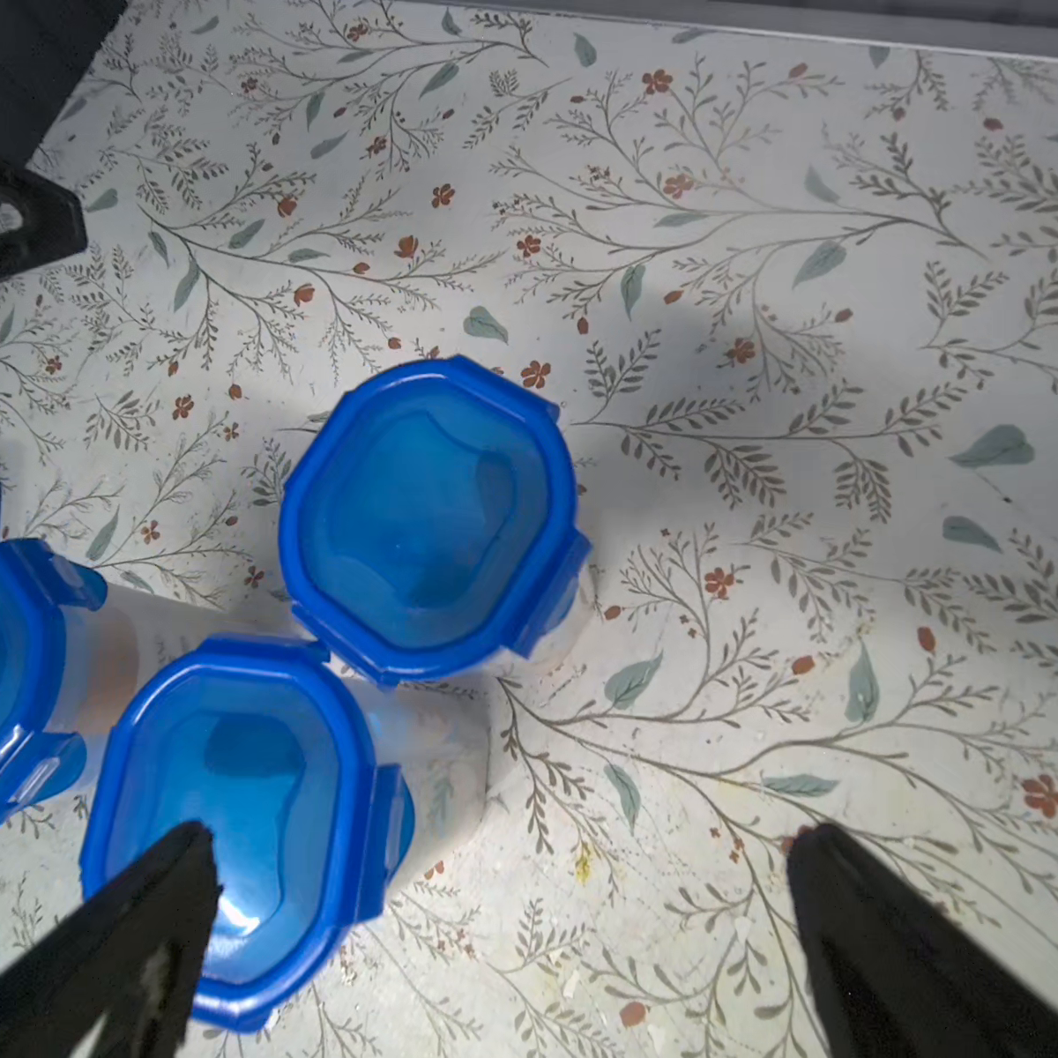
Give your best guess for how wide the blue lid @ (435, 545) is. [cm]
About 8.4 centimetres.
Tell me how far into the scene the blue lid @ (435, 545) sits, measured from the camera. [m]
About 0.173 metres.
